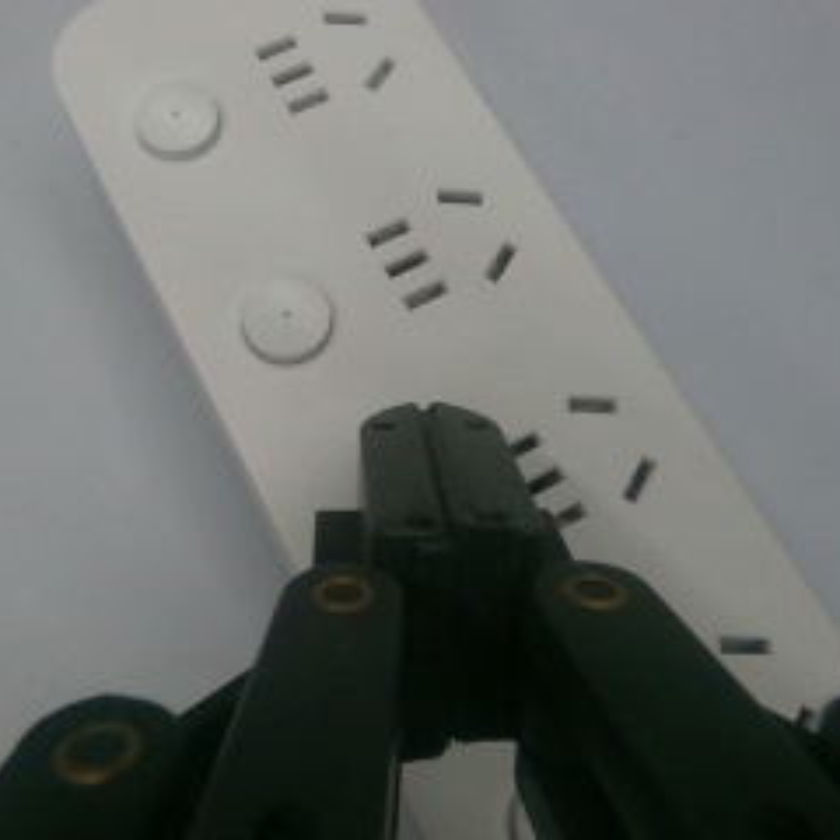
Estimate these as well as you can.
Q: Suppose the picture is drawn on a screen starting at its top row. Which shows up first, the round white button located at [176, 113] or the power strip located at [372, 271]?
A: the round white button
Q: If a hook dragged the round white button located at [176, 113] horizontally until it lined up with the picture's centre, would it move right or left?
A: right
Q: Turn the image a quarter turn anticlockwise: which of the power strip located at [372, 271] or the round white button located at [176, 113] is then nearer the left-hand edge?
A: the round white button
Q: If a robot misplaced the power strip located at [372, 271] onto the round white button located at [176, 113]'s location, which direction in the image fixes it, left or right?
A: right
